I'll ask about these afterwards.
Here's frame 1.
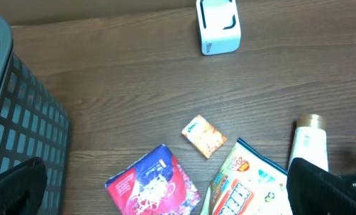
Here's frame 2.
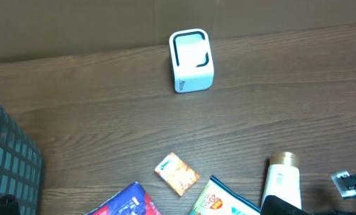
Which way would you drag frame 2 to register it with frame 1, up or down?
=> Up.
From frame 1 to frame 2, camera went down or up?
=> Up.
